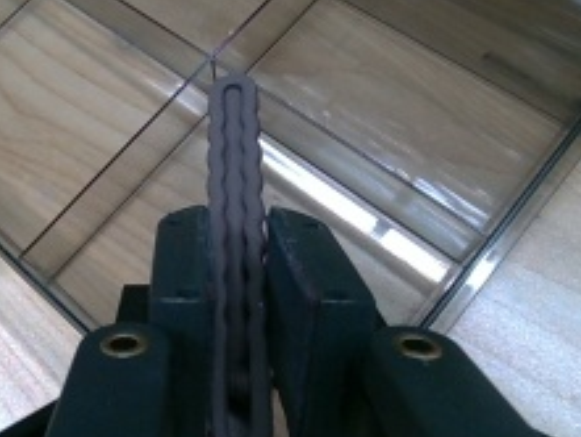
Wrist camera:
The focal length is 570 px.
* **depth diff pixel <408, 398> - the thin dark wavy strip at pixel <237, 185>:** -4.1 centimetres
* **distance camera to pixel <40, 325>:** 12.9 centimetres
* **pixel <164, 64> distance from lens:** 16.0 centimetres
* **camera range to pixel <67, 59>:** 16.0 centimetres
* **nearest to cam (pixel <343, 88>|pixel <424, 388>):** pixel <424, 388>
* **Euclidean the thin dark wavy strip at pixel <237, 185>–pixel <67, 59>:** 8.9 centimetres
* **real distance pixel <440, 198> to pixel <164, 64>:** 8.2 centimetres
